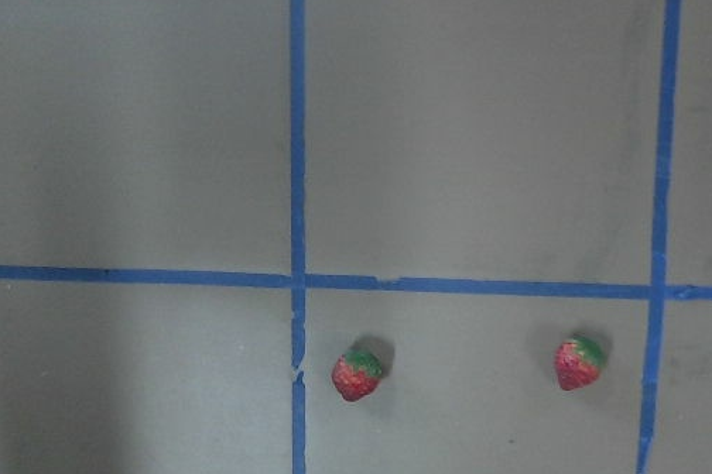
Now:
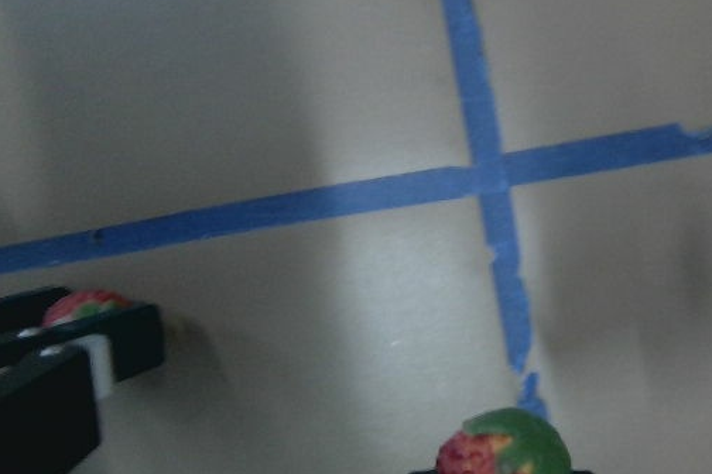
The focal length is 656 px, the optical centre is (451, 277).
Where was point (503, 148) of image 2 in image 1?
[305, 271]
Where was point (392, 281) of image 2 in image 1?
[246, 318]
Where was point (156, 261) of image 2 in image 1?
[133, 289]
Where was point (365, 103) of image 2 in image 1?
[249, 240]
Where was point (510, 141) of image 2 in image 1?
[309, 268]
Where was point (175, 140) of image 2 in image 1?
[158, 237]
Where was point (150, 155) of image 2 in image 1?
[143, 241]
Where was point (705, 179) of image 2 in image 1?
[382, 300]
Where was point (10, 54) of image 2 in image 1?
[84, 180]
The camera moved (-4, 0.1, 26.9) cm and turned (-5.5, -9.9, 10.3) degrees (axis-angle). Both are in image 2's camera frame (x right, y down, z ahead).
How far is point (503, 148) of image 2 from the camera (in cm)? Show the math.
Same point in image 1: (305, 271)
Lens distortion: small
Without the rotation = (305, 271) rotated by (5.5, 9.9, -10.3) degrees = (415, 225)
Disparity in x = 415 - 503 = -88 px
Pixels from centre = 415 - 451 = -36 px
Depth = (focal length * move right - pixels from centre * move ahead) / disparity = (656 * (-4) - (-36) * 26.9) / (-88) = (-2624 - (-968.4)) / (-88) = -1655.6 / (-88) = 18.8 cm
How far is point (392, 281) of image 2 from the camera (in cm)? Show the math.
Same point in image 1: (246, 318)
Lens distortion: small
Without the rotation = (246, 318) rotated by (5.5, 9.9, -10.3) degrees = (370, 279)
Disparity in x = 370 - 392 = -22 px
Pixels from centre = 370 - 451 = -81 px
Depth = (focal length * move right - pixels from centre * move ahead) / disparity = (656 * (-4) - (-81) * 26.9) / (-22) = (-2624 - (-2178.9)) / (-22) = -445.1 / (-22) = 20.2 cm
